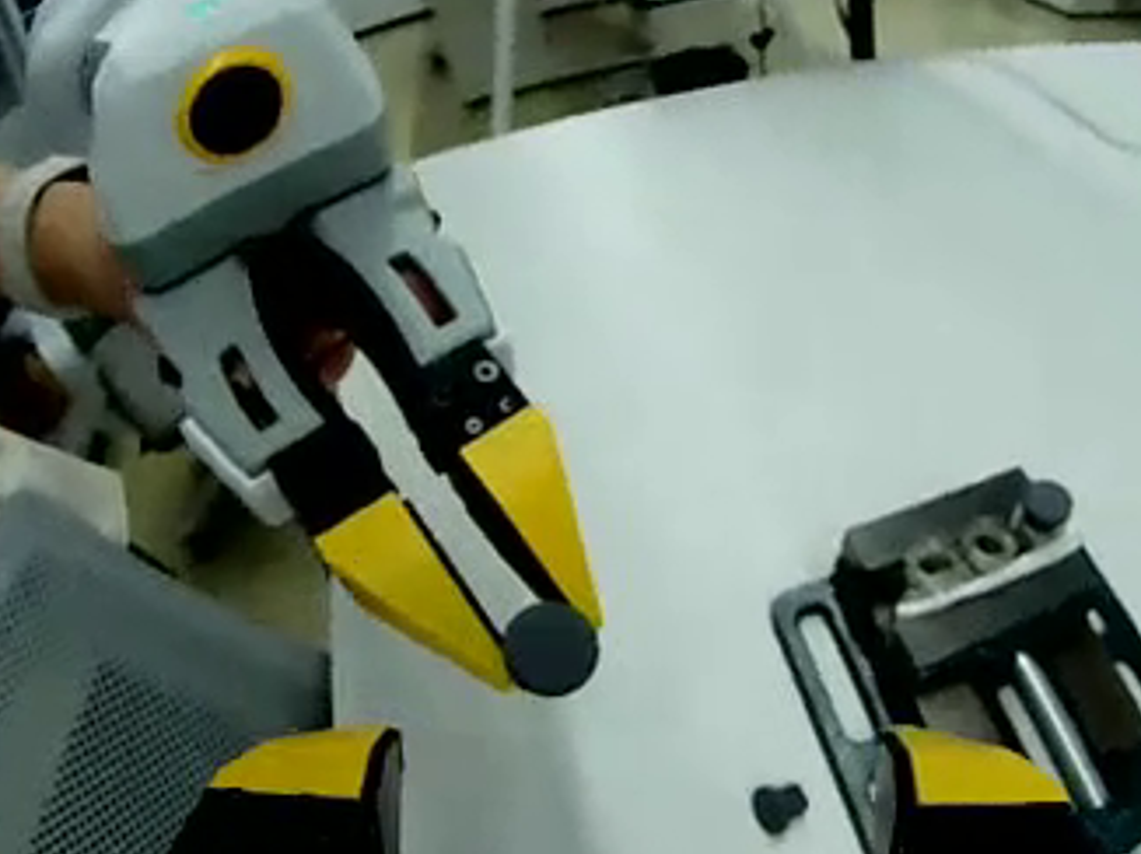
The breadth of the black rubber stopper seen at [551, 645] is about 1.7 cm.
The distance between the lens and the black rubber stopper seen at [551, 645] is 13.3 cm.
